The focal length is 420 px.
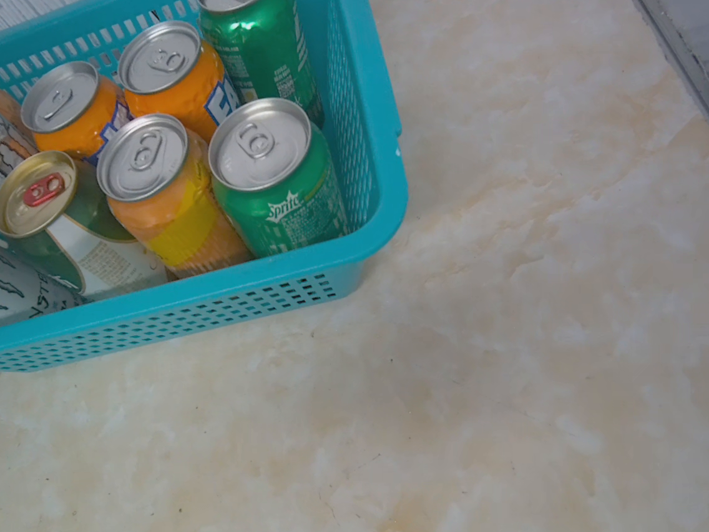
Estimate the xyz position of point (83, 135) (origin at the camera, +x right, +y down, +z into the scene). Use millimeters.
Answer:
(-163, -71, 250)

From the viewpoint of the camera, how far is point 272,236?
22.2cm

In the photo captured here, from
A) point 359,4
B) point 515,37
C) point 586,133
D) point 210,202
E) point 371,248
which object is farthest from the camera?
point 515,37

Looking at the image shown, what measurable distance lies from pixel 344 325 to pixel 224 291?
109 millimetres

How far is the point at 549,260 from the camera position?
0.286 meters

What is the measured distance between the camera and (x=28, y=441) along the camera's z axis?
0.284m

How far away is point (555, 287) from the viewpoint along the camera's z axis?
27.7 centimetres

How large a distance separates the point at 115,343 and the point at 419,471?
21.9 cm

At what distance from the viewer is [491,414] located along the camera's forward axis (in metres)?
0.247

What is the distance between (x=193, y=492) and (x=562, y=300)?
0.859 ft

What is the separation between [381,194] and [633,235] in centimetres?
18.6

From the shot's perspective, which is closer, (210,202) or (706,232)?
(210,202)

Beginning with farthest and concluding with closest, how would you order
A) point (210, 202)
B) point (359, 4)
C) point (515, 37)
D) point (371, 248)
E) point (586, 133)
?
point (515, 37)
point (586, 133)
point (359, 4)
point (210, 202)
point (371, 248)

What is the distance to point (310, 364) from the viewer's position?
0.912ft

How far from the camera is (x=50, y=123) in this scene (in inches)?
9.83

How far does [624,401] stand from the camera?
0.241 m

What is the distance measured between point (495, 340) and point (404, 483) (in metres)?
0.100

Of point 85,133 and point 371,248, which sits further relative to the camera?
point 85,133

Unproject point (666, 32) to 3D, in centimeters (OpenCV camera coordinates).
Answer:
(23.2, -16.0, 35.8)

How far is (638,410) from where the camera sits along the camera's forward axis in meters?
0.238

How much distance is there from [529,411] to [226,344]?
0.666ft

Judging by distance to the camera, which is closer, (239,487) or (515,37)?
(239,487)

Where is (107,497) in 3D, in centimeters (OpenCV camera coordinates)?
(-16.9, 14.7, 25.7)
